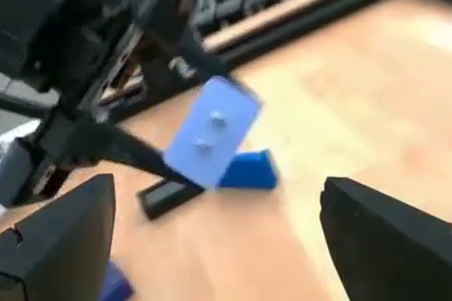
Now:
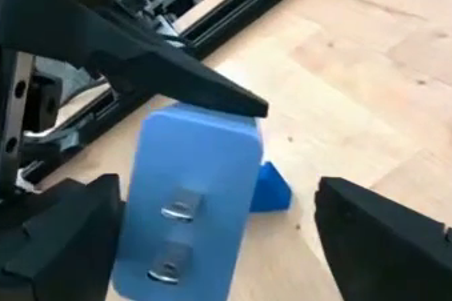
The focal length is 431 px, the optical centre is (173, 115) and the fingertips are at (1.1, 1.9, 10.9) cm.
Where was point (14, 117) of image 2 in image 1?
[114, 71]
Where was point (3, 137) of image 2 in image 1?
[104, 80]
